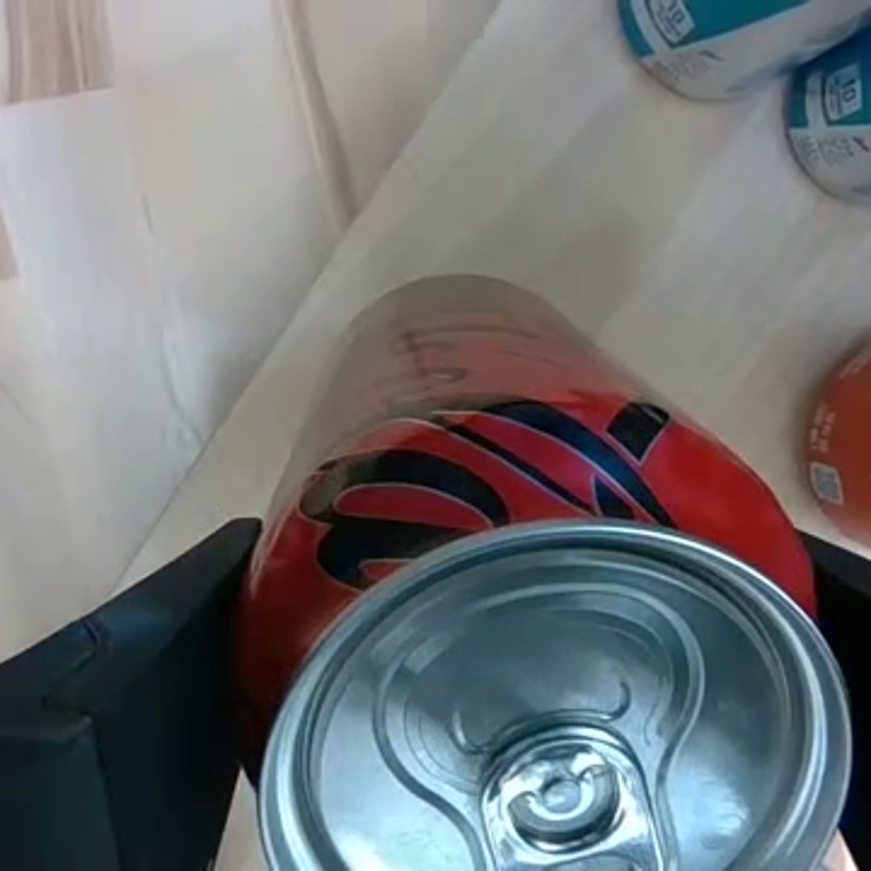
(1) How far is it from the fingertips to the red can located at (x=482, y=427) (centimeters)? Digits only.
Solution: 3.9
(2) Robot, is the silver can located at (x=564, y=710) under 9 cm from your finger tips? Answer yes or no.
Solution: yes
